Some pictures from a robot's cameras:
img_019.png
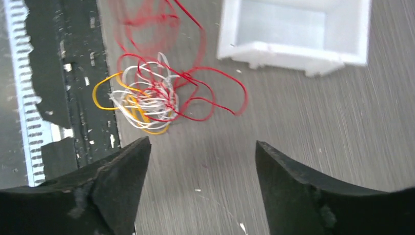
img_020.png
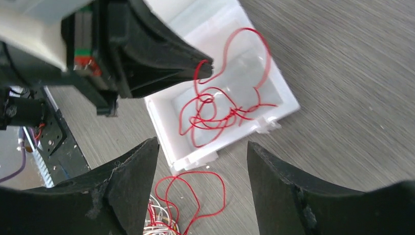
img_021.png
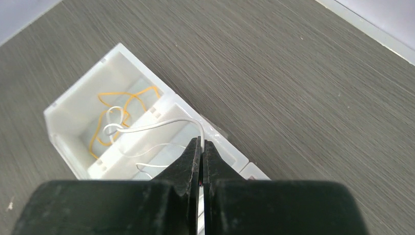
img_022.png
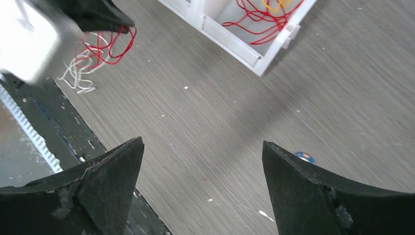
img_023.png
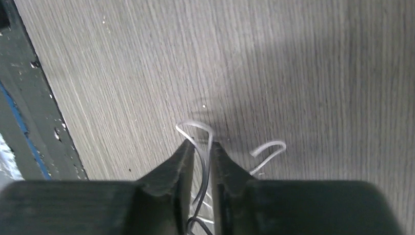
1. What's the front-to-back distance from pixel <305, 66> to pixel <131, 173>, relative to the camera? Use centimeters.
7.7
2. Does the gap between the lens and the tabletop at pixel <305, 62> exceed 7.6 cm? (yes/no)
Yes
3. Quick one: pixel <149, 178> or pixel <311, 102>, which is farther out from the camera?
pixel <311, 102>
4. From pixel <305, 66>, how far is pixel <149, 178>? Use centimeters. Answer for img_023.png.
9.8
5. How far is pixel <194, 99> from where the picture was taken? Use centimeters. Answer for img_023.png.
15.1
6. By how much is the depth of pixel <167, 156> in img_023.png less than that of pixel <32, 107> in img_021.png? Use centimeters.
22.2
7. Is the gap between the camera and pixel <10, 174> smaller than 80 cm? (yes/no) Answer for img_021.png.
Yes
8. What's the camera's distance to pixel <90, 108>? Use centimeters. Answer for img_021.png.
34.0
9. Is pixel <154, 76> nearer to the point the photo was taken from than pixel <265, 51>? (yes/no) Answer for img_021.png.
Yes
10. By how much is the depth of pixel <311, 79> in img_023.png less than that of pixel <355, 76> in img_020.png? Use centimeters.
12.1
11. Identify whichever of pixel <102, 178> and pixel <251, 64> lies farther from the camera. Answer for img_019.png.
pixel <251, 64>
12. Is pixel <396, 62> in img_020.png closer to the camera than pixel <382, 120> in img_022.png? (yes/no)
Yes
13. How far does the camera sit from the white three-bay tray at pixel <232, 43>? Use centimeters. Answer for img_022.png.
29.6
